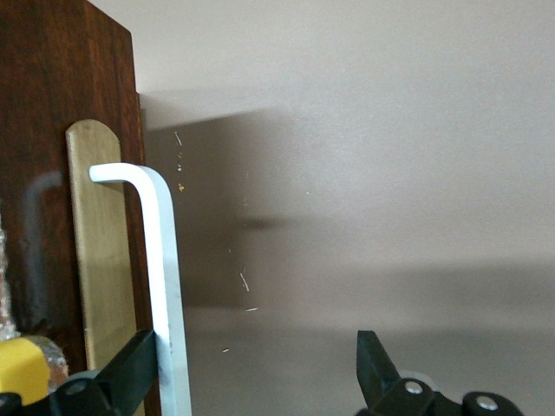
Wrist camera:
Which way is the white handle from the hand, and how far along each of the hand's axes?
[A] 43 millimeters to the right, 75 millimeters down, 19 millimeters back [B] 43 millimeters to the left, 75 millimeters down, 19 millimeters back [C] 43 millimeters to the right, 75 millimeters up, 19 millimeters back [D] 43 millimeters to the left, 75 millimeters up, 19 millimeters back
Answer: [D] 43 millimeters to the left, 75 millimeters up, 19 millimeters back
